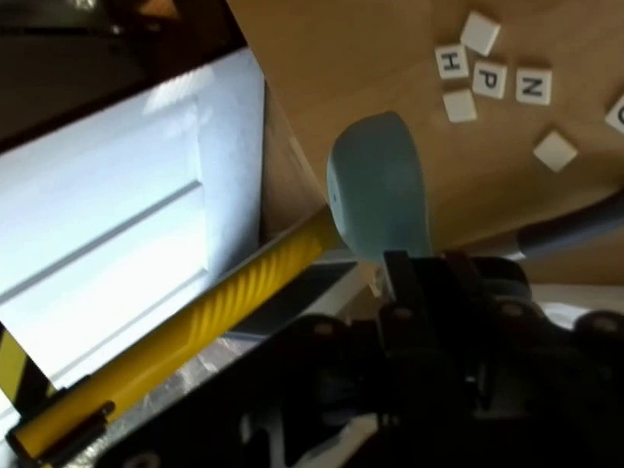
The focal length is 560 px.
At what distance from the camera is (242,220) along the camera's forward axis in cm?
201.9

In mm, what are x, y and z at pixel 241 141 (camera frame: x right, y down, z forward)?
(-217, -286, 1736)

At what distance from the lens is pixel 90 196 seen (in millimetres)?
1465

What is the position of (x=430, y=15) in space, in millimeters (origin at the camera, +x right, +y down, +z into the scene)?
(71, -132, 334)

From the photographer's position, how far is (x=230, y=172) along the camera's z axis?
178.6 cm

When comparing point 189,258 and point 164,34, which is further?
point 189,258

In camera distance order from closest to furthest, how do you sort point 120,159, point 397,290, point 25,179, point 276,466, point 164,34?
1. point 276,466
2. point 397,290
3. point 25,179
4. point 120,159
5. point 164,34

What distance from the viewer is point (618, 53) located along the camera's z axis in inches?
10.96

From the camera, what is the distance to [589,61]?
28.9cm

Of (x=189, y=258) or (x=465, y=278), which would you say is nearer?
(x=465, y=278)

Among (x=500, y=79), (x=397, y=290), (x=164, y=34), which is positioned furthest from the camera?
(x=164, y=34)

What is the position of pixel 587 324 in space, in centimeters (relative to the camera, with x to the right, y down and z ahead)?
(5.9, 1.9, 11.9)

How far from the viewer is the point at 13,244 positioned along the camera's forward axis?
1.40 m

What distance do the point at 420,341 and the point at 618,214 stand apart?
0.787 ft

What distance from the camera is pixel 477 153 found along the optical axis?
36.6cm

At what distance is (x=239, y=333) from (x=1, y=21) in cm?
101.9

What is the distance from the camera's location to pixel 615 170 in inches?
12.24

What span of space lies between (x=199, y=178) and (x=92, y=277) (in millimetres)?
420

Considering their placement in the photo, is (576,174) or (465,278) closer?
(465,278)

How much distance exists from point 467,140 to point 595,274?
0.380 feet

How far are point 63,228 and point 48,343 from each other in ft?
1.42

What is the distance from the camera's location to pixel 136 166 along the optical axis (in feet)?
4.94

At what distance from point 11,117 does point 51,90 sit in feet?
0.43
